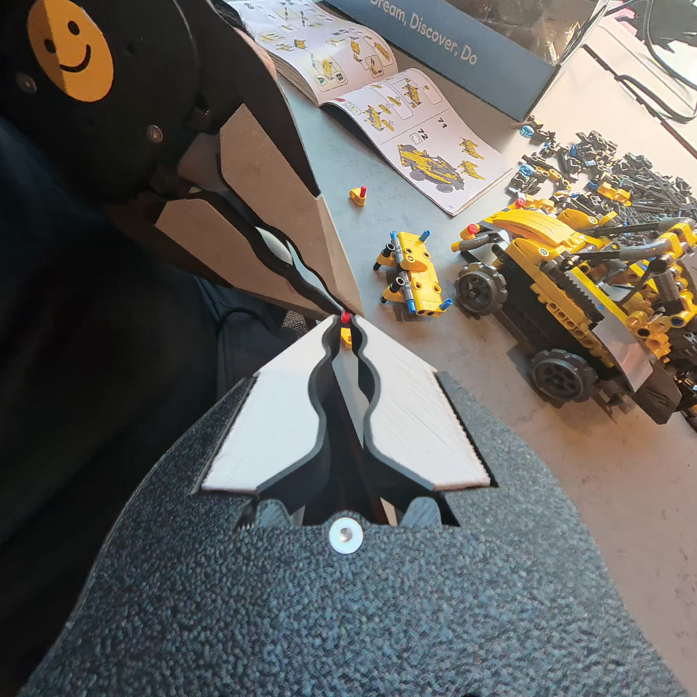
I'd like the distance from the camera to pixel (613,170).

approximately 34.3 centimetres

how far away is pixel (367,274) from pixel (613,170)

approximately 35.1 centimetres

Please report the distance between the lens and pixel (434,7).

approximately 32.4 centimetres

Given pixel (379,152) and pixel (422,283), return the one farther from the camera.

pixel (379,152)

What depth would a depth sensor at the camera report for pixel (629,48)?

approximately 51.9 centimetres

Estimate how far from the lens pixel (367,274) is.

approximately 22.9 centimetres

